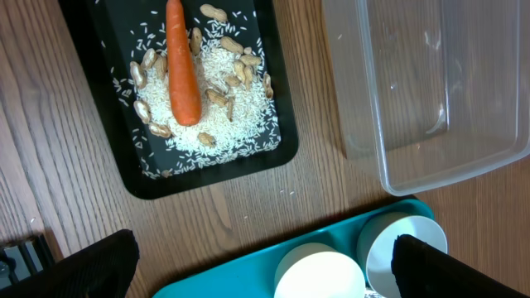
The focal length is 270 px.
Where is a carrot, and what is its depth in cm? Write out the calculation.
Location: (185, 93)
Edge pixels: (168, 64), (191, 61)
Size in pixels = √((191 - 168)² + (64 - 61)²) = 23 px
Actual size ≈ 2.4 cm
Depth = focal length × actual size / size in pixels = 270 × 2.4 / 23 = 28.2 cm
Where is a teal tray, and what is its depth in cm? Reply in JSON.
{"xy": [242, 278], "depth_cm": 35.3}
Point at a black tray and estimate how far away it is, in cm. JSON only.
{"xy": [147, 189], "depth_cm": 29.5}
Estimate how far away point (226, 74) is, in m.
0.29
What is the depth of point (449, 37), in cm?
34.5
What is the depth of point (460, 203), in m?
0.41
